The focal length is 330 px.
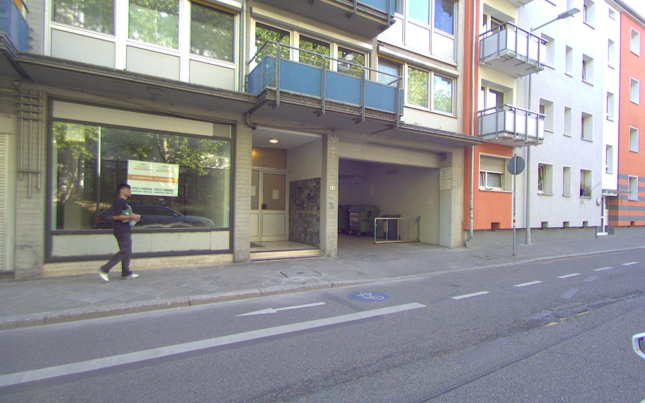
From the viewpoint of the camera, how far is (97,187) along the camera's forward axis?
58.3 ft

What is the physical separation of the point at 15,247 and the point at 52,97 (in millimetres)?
2804

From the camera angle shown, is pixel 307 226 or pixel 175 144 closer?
pixel 175 144

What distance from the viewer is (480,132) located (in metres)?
12.2

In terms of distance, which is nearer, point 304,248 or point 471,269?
point 471,269

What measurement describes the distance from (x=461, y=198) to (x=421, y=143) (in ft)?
8.91

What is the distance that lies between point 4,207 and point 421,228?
40.2 ft

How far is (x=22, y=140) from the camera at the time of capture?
6217 millimetres

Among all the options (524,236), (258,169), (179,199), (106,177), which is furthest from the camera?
(106,177)

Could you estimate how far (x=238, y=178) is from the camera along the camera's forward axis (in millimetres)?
8194

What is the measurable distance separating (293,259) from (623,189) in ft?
64.4

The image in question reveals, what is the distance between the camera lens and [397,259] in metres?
9.20

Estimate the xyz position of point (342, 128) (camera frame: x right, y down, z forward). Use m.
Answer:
(0.57, -2.03, 9.72)

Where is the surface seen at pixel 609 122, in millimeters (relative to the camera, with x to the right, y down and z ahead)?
(15895, -4186, 18391)

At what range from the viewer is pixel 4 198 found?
6139mm

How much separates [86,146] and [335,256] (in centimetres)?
950

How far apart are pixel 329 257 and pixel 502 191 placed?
8.48 m

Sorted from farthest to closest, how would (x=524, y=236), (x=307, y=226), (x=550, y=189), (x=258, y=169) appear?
(x=550, y=189)
(x=524, y=236)
(x=258, y=169)
(x=307, y=226)

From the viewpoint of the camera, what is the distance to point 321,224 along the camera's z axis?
958 cm

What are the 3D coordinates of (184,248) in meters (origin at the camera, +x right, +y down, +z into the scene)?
(-3.18, 1.05, 7.72)

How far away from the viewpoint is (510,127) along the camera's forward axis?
38.7 ft

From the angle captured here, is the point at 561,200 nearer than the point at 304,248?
No

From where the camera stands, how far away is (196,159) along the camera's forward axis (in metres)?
12.5
